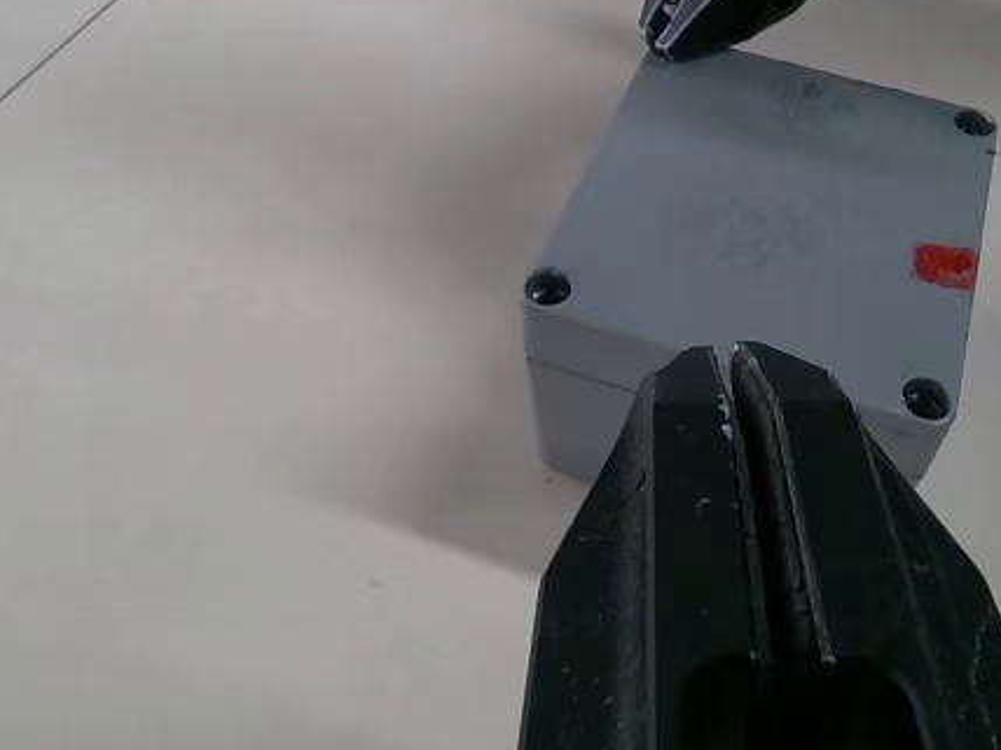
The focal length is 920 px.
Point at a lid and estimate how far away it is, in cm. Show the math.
Position in the image: (789, 234)
Edge pixels: (568, 204), (975, 262)
Size in the image = √((975 − 568)² + (262 − 204)²) = 411 px
Physical size ≈ 7.2 cm
Distance from the camera = focal length × physical size ÷ size in the image = 920 × 7.2 ÷ 411 = 16.1 cm
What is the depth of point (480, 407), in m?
0.203
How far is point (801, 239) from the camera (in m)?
0.161
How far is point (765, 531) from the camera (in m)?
0.069
